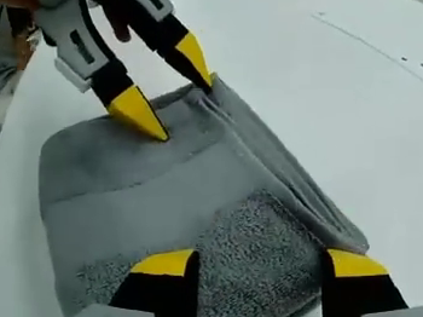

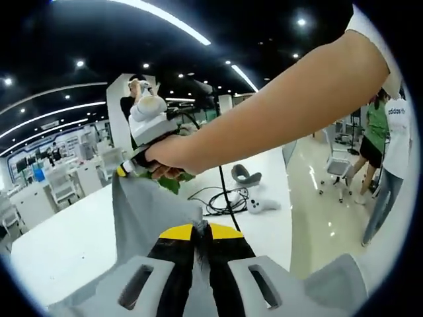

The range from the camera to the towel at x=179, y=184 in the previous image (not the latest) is 15.8 cm.
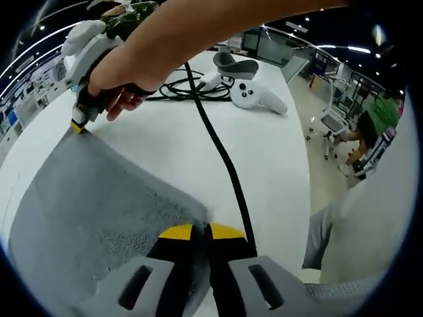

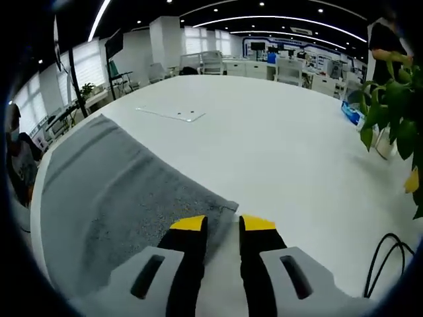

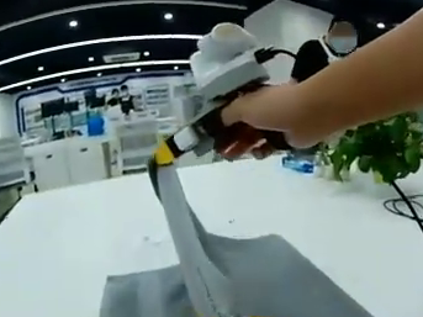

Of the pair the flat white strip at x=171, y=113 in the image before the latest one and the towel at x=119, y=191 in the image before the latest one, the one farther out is the flat white strip.
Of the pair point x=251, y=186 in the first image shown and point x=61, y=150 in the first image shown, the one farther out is point x=61, y=150 in the first image shown.
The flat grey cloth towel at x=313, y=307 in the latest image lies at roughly 31.2 cm from the camera.
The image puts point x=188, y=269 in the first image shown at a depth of 9.7 cm.
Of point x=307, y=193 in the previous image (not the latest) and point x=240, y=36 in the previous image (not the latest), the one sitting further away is point x=240, y=36 in the previous image (not the latest).
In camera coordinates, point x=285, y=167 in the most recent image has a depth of 113.1 cm.
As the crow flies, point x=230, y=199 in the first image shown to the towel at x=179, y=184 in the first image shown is 3.5 cm.
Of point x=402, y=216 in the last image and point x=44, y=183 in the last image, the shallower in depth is point x=402, y=216 in the last image.
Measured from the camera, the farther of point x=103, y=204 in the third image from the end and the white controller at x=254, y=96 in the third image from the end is the white controller at x=254, y=96 in the third image from the end.
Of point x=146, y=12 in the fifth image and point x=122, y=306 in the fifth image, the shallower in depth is point x=122, y=306 in the fifth image.
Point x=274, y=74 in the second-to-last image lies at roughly 200.4 cm from the camera.
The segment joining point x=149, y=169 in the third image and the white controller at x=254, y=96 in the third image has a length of 24.3 cm.
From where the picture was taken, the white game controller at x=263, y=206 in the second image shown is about 48.3 cm away.
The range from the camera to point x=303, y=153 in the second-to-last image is 20.5 cm.
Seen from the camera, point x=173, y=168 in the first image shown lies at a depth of 16.7 cm.
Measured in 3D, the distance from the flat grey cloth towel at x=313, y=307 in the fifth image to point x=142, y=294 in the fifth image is 27.0 cm.
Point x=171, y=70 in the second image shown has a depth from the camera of 344.2 cm.
